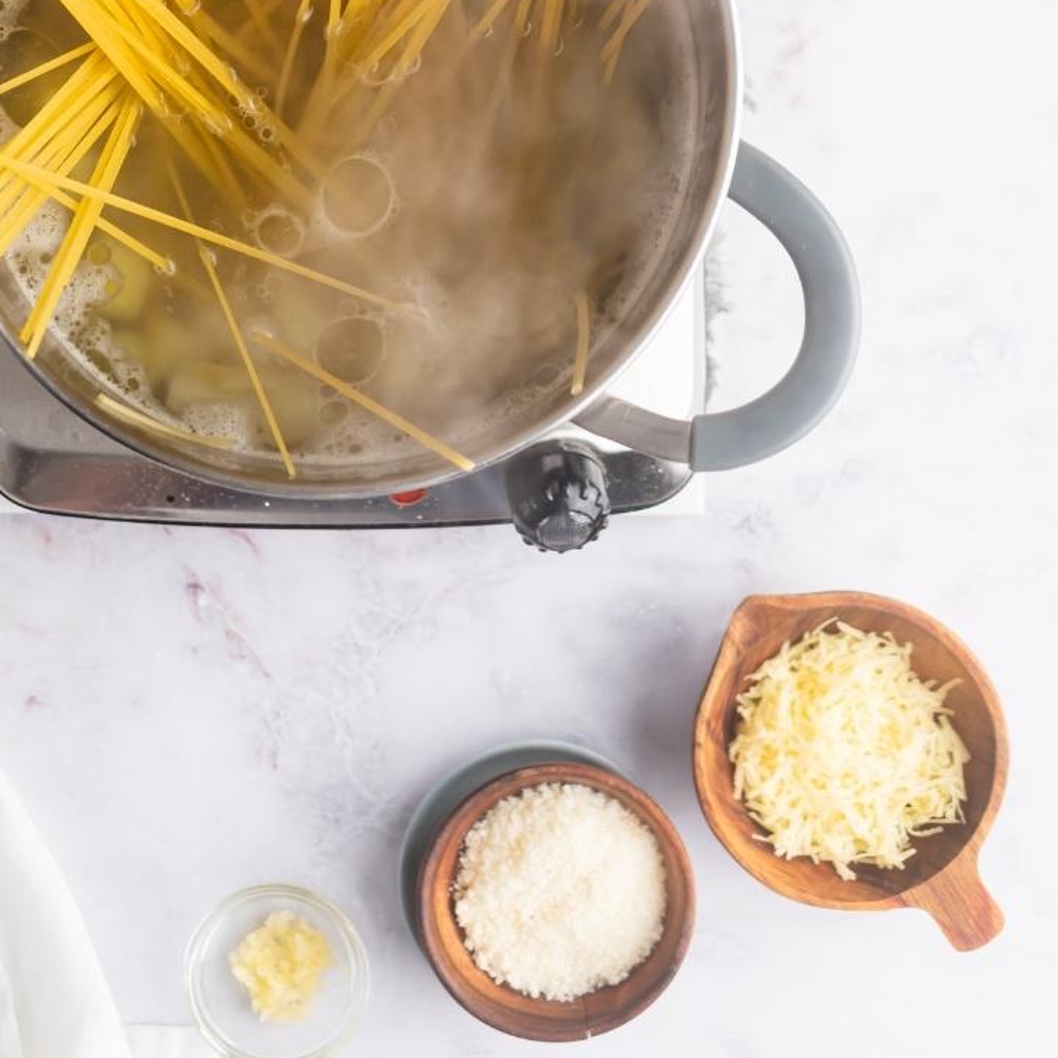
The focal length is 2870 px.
deeper object, the wooden bowl at pixel [930, 854] vs the pot rim at pixel [312, 481]	the wooden bowl
true width of the wooden bowl at pixel [930, 854]	10.3 cm
true width of the grated parmesan cheese at pixel [845, 750]	8.0 cm
